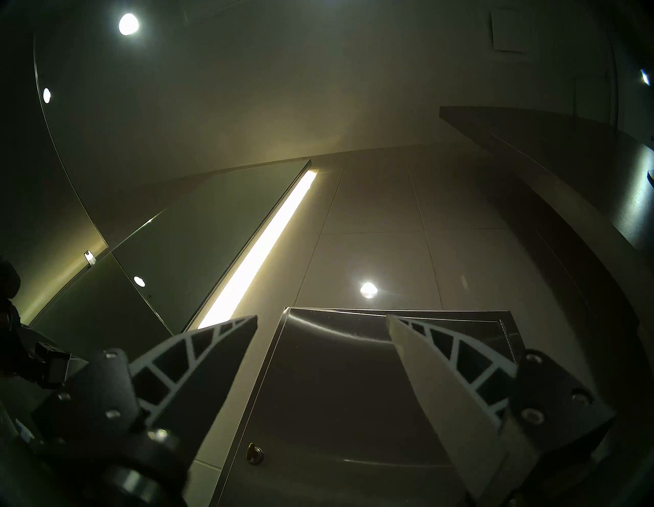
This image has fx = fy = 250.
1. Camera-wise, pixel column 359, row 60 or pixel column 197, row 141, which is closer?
It's pixel column 359, row 60.
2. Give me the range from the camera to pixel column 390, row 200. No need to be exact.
0.85 m.
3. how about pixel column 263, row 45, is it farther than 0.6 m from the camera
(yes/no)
yes
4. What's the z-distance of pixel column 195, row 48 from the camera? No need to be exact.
Depth: 1.16 m.
